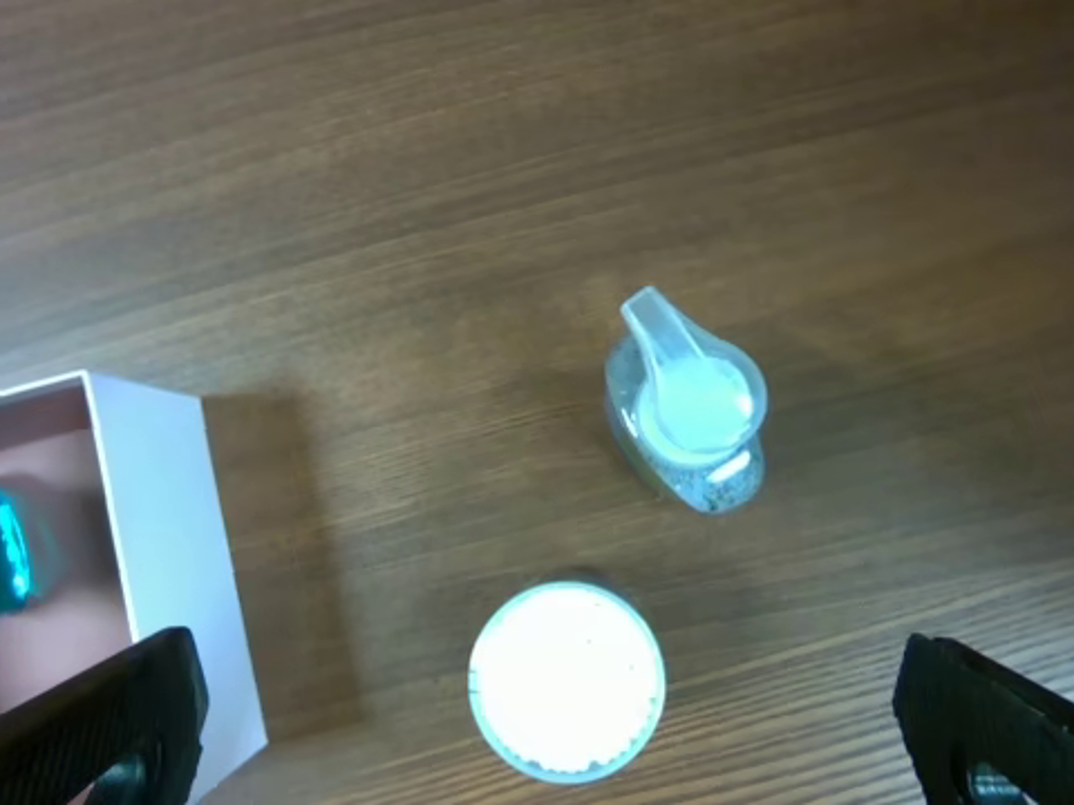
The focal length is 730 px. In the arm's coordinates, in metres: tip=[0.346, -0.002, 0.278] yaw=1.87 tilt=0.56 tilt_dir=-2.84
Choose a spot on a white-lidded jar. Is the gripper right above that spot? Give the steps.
White-lidded jar: pixel (567, 678)
Where the gripper would land: (570, 539)
Gap right in the image ≈ -0.001 m
Gap up in the image ≈ -0.053 m
Image right, in the arm's axes = (cos(yaw), sin(yaw)) = (cos(1.87), sin(1.87)) = (-0.295, 0.956)
Image up, in the arm's axes = (-sin(yaw), cos(yaw)) = (-0.956, -0.295)
Move = gap right × image right + gap up × image up = -0.001 × (-0.295, 0.956) + (-0.053) × (-0.956, -0.295) = (0.051, 0.015) m
Target = tip + move = (0.346, -0.002) + (0.051, 0.015) = (0.397, 0.013) m
Length of the move = √(0.051² + 0.015²) = 0.053 m
Lined up (within 0.02 m)? 0.053 ≥ 0.02, so no
